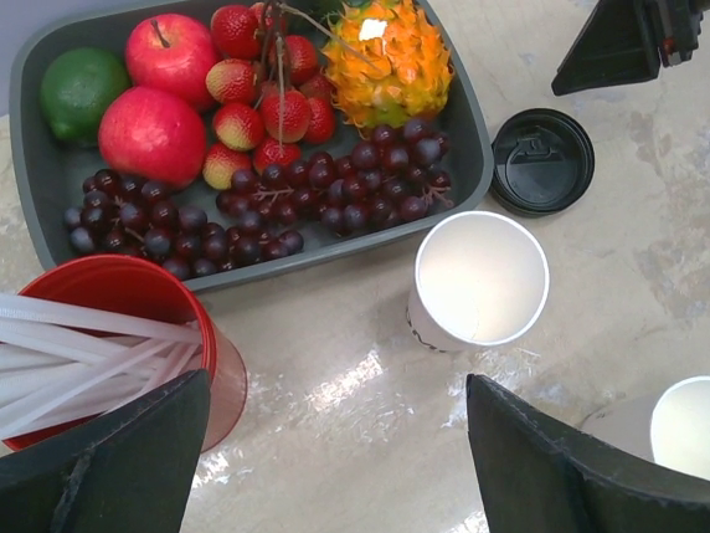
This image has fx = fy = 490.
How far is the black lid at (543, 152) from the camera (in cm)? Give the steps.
Physical size ~ 9.6 cm
Endpoints: (541, 215), (545, 110)
Size in pixels = sqrt((545 - 541)**2 + (215 - 110)**2) = 105 px
Distance from the camera = focal length * physical size / size in pixels = 490 * 9.6 / 105 = 44.8 cm
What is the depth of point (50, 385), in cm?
23.8
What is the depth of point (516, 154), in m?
0.436
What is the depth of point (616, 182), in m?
0.465
